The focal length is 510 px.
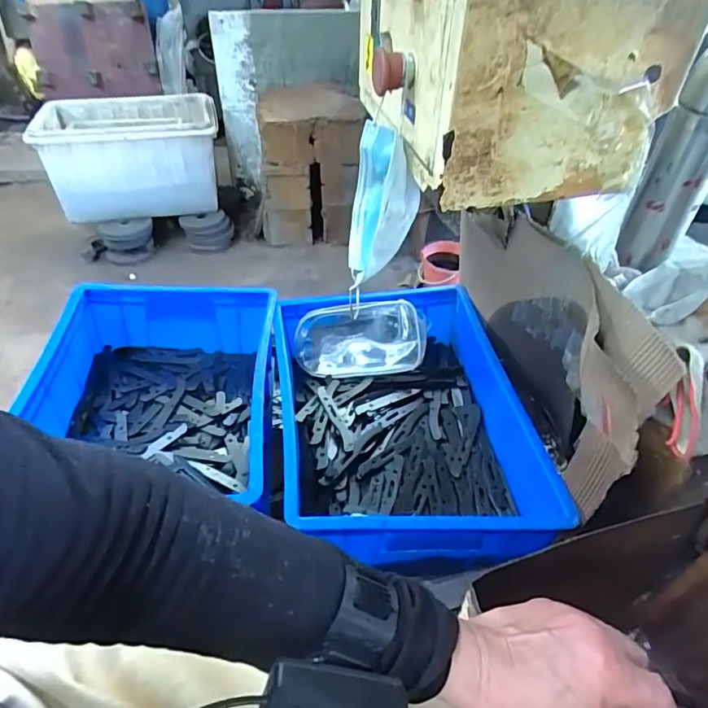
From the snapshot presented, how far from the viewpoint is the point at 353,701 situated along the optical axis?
0.25 m

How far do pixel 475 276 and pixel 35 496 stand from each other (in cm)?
63.4

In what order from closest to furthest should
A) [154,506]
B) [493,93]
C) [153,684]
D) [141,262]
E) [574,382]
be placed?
[154,506] < [153,684] < [493,93] < [574,382] < [141,262]

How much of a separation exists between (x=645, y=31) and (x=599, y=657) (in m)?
0.43

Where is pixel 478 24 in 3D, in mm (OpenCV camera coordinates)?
(85, -225, 349)

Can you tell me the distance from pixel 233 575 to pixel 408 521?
0.28 meters

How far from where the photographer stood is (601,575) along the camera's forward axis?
1.402ft

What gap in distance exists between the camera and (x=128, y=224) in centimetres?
204.2

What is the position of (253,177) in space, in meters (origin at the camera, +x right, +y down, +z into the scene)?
(-0.450, -0.788, 2.286)

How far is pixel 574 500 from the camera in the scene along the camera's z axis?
532 millimetres

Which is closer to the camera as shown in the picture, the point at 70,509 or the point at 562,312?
the point at 70,509

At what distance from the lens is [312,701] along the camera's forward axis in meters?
0.25

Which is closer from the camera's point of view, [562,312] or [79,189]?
[562,312]

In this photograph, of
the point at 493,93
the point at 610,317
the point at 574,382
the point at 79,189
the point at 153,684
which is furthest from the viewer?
the point at 79,189

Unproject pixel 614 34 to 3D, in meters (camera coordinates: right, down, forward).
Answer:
(0.192, -0.235, 0.376)

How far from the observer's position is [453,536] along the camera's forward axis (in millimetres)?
515

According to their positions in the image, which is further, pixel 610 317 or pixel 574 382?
pixel 574 382

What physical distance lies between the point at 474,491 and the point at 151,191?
180.1 cm

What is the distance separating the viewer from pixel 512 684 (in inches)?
11.51

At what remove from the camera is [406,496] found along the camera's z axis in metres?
0.64

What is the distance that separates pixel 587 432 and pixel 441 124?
12.93 inches

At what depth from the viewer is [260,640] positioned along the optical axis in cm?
26.8

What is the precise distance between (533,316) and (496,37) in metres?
0.35
